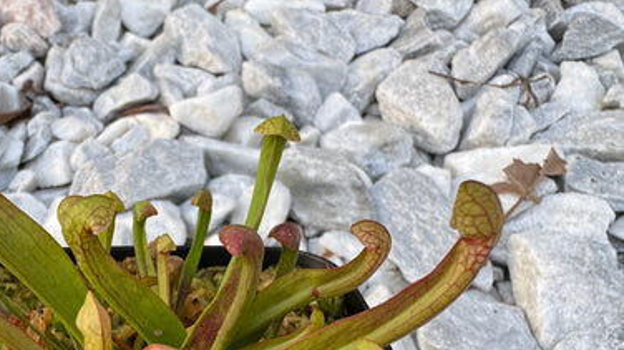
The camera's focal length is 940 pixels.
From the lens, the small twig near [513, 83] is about 0.31 m away.
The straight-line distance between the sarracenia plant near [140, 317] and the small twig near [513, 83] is 0.22 m.
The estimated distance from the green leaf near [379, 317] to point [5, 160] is 0.17 m.
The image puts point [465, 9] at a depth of 0.35 m.
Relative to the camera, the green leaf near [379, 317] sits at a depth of 0.14 m.
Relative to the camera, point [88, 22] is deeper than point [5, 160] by 0.05 m.
